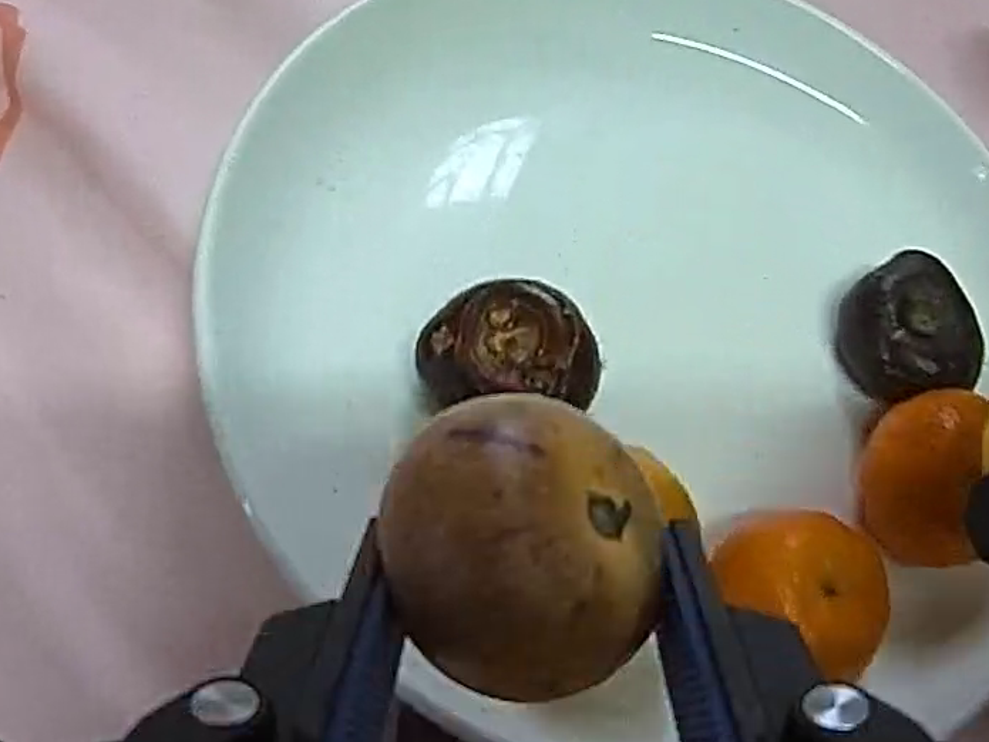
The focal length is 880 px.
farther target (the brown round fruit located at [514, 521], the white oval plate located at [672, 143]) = white oval plate
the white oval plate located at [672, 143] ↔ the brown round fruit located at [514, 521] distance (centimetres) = 19.6
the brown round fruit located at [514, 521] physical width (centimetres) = 3.4
